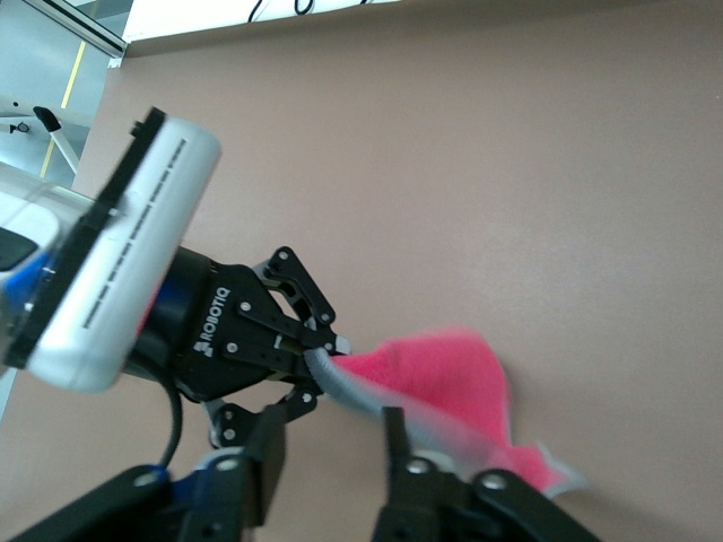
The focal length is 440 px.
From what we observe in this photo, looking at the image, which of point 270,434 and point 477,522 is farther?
point 270,434

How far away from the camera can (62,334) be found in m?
0.16

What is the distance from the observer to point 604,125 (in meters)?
0.48

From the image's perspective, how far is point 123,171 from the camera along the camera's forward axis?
0.19 m

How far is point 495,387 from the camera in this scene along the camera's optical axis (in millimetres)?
454

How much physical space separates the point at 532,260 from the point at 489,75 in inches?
9.95

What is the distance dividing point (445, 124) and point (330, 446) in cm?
44.5

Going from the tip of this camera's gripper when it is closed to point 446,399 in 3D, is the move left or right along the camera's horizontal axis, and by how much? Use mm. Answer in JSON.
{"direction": "right", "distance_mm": 85}

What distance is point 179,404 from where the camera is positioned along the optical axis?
0.24 meters

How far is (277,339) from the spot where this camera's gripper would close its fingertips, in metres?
0.10

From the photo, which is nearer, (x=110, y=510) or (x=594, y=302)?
(x=110, y=510)

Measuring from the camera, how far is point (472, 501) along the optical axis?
0.353ft

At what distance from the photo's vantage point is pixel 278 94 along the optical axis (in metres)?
0.74

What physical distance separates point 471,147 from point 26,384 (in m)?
1.02

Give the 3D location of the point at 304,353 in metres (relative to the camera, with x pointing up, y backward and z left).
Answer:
(-0.048, -0.256, 0.035)

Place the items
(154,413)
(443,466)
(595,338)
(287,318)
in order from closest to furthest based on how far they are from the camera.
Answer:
(443,466), (287,318), (595,338), (154,413)

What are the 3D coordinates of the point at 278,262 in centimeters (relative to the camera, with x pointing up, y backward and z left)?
(0.6, -26.8, 5.3)

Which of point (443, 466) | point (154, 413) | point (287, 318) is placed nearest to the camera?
point (443, 466)

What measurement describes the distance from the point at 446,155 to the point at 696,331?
33.4 cm

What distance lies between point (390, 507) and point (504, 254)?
0.45 meters

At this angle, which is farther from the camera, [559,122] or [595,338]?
[559,122]

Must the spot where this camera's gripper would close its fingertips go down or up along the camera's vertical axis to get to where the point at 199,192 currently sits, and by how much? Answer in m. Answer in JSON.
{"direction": "up", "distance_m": 0.096}

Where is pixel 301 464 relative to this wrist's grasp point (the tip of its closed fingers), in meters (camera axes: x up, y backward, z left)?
(-0.193, -0.409, 0.073)

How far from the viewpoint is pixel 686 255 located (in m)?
0.42

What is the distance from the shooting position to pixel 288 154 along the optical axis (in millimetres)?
701

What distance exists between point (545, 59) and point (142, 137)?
507mm

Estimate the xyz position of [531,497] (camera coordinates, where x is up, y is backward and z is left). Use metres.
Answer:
(-0.053, -0.102, -0.039)
